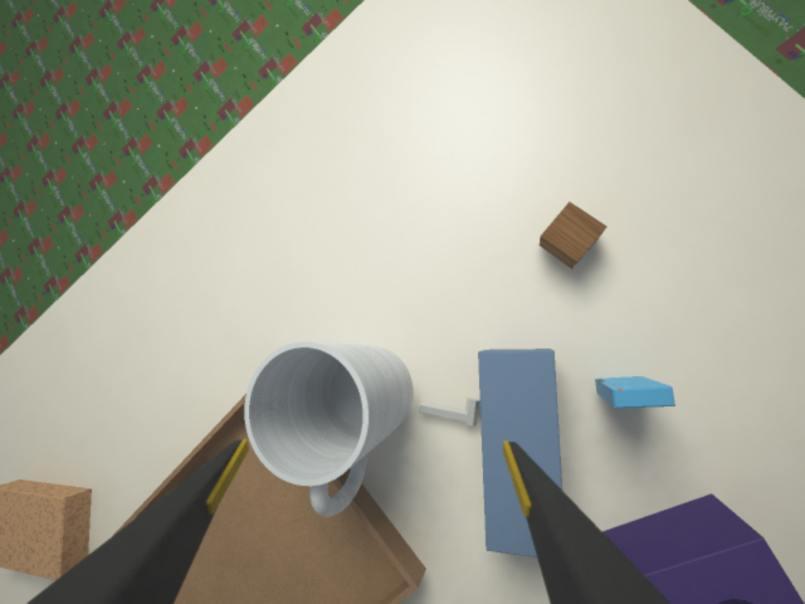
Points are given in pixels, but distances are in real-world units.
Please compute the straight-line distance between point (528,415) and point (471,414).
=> 5.3cm
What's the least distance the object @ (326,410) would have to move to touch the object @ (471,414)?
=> 0.8cm
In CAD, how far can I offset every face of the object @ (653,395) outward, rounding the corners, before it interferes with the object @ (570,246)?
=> 7.3cm
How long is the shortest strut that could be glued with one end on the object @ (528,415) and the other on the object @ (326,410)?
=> 5.2cm
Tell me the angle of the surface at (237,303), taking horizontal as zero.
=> 0 deg
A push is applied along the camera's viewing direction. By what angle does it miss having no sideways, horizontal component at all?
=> 18 deg
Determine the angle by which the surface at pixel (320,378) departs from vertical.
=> 3 deg
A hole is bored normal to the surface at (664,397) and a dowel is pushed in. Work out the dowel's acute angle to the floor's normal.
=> 0 deg
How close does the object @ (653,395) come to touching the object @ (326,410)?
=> 12.0cm
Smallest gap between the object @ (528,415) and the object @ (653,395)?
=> 2.6cm
